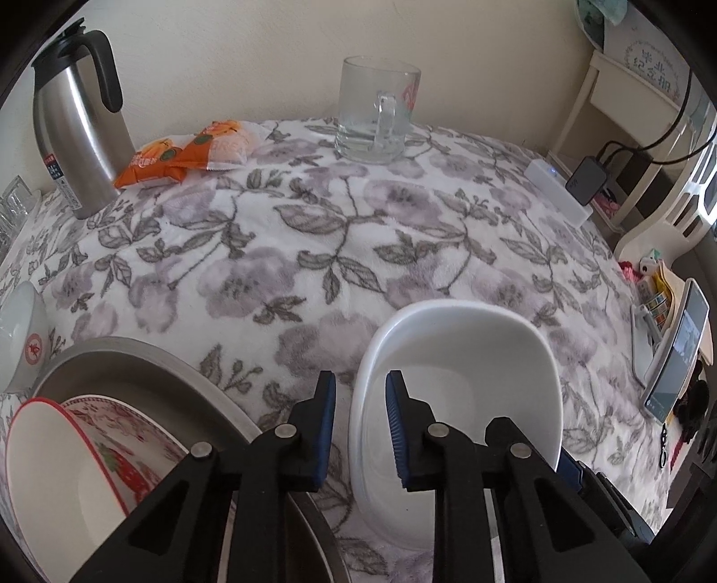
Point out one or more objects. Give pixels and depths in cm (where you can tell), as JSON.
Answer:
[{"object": "glass mug", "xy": [377, 112]}, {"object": "plain white bowl", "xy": [466, 359], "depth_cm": 15.1}, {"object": "steel thermos jug", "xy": [76, 121]}, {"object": "strawberry-pattern plate", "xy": [135, 431]}, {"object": "red-rimmed bowl", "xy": [49, 462]}, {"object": "metal tray", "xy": [148, 363], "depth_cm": 9.9}]

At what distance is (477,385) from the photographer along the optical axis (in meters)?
0.15

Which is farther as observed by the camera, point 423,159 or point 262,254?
point 423,159

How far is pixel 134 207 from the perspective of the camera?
219mm

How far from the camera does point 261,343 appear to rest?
0.555 ft

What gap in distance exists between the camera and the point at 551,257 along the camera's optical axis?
23.6cm

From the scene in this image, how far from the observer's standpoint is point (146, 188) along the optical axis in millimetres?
234

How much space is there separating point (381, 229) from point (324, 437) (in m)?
0.17

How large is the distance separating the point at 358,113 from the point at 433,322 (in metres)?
0.23

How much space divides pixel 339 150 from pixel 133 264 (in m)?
0.25

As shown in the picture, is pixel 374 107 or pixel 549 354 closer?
pixel 549 354

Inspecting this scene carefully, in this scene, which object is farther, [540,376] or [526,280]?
[526,280]

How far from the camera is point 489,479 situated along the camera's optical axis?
0.06 m

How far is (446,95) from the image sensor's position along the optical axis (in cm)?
32.8

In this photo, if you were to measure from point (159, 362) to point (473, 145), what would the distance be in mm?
443

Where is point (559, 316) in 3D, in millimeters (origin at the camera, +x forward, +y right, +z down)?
(196, 178, 7)

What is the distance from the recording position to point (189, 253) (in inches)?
7.71

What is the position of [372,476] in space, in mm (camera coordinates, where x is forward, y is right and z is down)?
(131, 8, 92)
